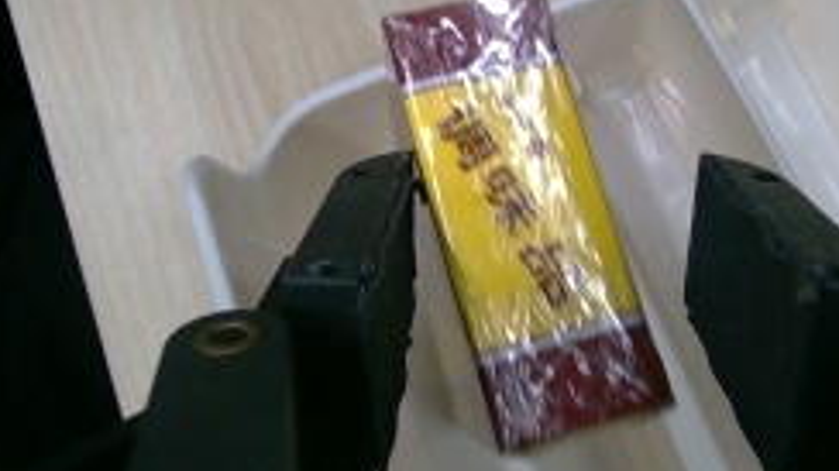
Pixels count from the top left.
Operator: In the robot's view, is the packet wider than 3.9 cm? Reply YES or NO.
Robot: NO
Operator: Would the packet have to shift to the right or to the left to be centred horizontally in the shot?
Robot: Left
